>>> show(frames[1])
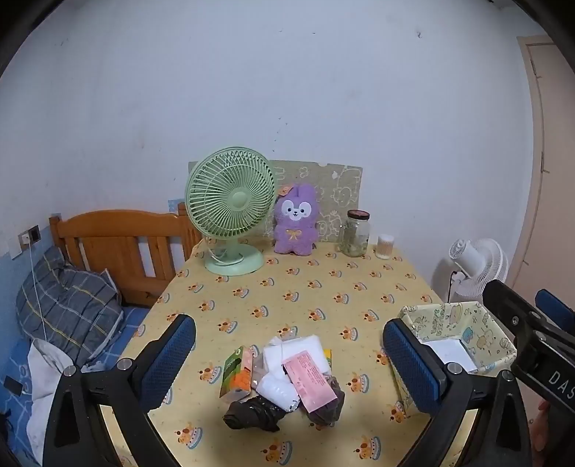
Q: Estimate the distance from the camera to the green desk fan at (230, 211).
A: 18.5 inches
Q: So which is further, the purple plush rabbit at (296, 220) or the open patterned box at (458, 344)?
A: the purple plush rabbit
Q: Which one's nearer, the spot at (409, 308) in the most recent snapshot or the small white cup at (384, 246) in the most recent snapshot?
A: the spot at (409, 308) in the most recent snapshot
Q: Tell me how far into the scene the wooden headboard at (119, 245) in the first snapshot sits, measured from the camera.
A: 30.1 inches
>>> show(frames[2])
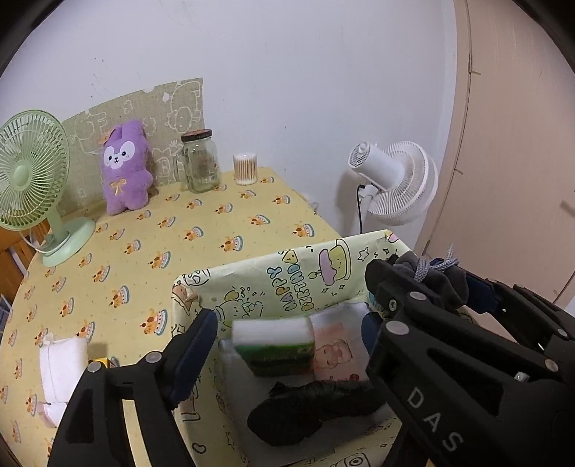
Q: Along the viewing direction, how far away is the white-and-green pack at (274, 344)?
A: 5.0 inches
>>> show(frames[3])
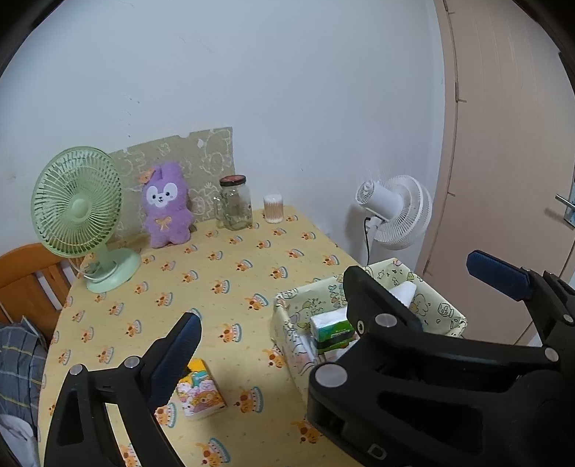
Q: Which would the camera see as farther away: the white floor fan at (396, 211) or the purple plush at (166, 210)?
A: the white floor fan
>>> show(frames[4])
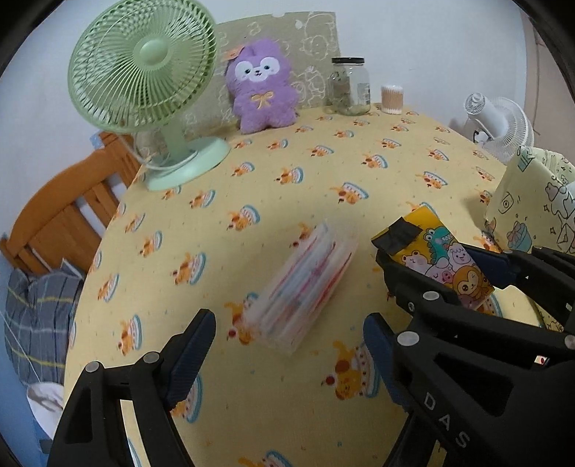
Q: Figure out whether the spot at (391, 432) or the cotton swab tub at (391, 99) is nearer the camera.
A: the spot at (391, 432)
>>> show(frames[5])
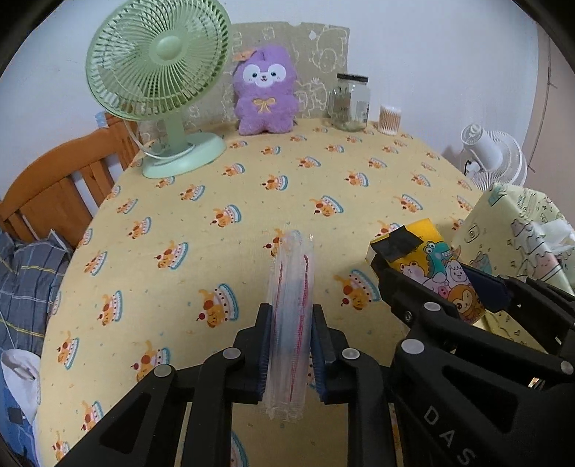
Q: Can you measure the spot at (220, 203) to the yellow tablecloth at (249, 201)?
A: 1.4 inches
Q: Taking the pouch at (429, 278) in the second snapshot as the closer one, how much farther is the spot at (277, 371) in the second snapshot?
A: 2.3 inches
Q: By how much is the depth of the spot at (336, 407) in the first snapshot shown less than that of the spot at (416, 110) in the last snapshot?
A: 13.5 inches
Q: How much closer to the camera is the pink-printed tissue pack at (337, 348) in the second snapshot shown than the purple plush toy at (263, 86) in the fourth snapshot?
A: 7.6 inches
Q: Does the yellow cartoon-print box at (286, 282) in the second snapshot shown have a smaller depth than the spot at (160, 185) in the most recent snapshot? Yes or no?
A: yes
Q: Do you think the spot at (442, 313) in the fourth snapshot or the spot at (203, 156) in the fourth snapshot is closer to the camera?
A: the spot at (442, 313) in the fourth snapshot
